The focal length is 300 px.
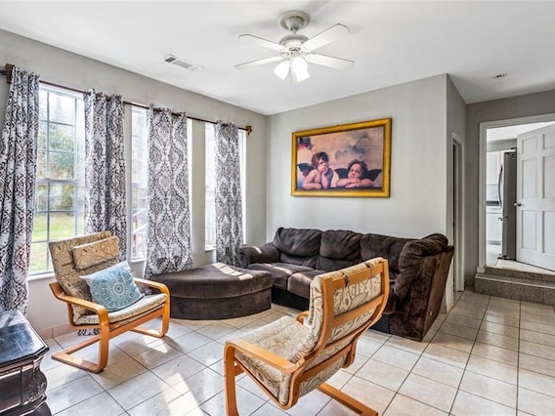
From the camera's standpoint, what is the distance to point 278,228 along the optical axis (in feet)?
16.2

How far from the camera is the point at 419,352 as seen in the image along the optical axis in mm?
2638

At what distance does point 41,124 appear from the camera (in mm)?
2853

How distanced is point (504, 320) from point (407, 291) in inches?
57.6

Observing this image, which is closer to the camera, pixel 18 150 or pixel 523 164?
pixel 18 150

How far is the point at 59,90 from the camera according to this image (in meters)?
2.89

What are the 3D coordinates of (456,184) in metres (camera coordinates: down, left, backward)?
(-0.33, -2.51, -4.24)

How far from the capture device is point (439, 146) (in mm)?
3429

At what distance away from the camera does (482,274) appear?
446 centimetres

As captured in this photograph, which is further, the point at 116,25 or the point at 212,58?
the point at 212,58

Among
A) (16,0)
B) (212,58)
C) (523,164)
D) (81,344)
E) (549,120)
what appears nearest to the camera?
(16,0)

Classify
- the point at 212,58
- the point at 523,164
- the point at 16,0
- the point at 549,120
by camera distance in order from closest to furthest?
the point at 16,0 → the point at 212,58 → the point at 549,120 → the point at 523,164

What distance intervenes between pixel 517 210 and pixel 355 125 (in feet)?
10.5

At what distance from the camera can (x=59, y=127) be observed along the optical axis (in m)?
2.98

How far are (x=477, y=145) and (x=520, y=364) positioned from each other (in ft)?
10.4

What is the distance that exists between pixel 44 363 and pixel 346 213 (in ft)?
11.6

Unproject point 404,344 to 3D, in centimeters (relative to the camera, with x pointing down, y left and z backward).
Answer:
(125, -116, -279)

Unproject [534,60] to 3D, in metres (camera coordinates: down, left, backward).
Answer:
(-1.50, -2.60, -3.07)

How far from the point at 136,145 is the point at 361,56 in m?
2.66

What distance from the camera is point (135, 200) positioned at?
3542 mm

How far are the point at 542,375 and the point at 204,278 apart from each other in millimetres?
3032

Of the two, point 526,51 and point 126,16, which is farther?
point 526,51

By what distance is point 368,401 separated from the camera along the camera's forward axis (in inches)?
77.6
